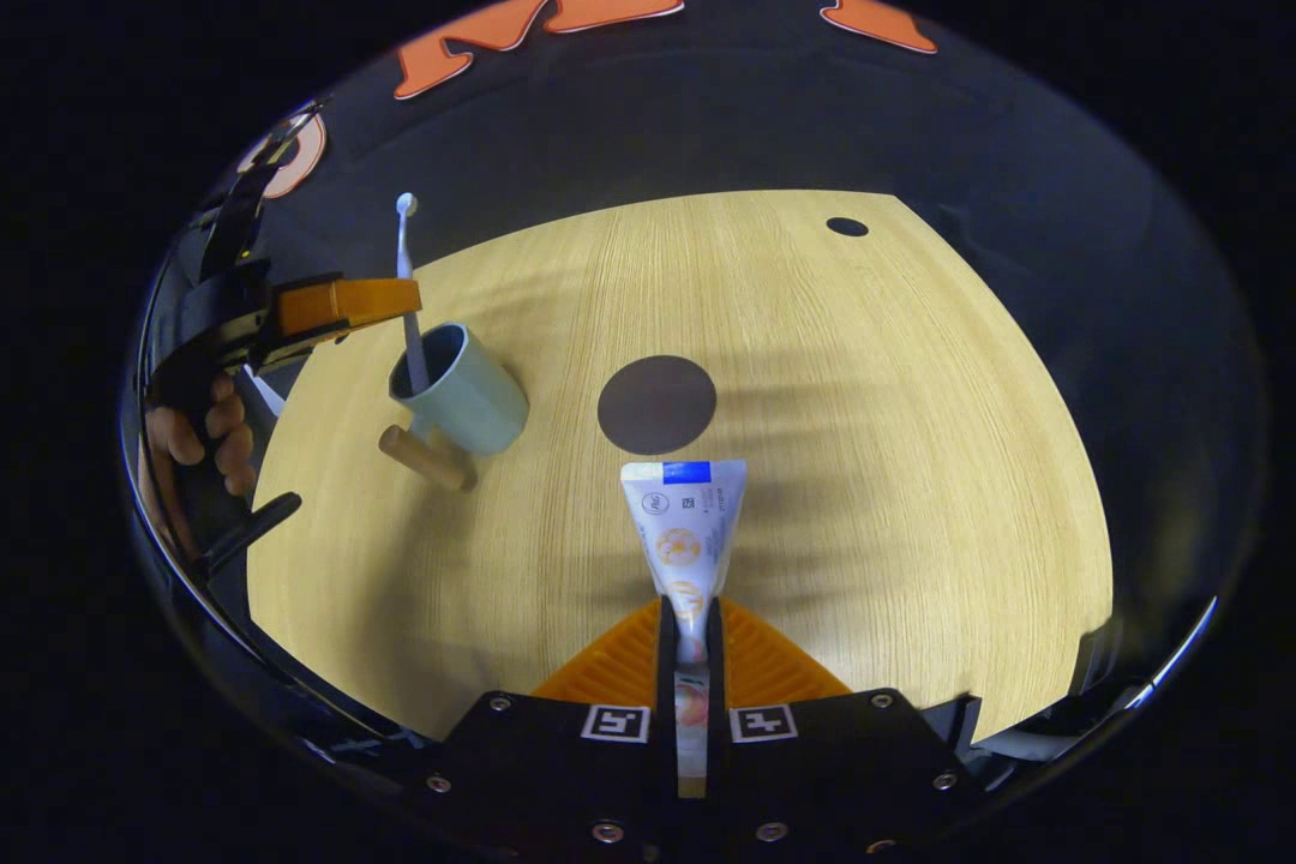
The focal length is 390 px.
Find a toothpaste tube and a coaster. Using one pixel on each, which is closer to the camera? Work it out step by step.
Toothpaste tube: at (684, 527), depth ≈ 13.4 cm
Coaster: at (657, 405), depth ≈ 28.4 cm
Depths: 13.4 < 28.4
Closer to the camera: toothpaste tube
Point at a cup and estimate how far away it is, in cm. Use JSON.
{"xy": [459, 390], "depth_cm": 22.0}
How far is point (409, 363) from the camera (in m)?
0.21
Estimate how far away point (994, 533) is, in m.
0.19
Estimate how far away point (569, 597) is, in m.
0.23
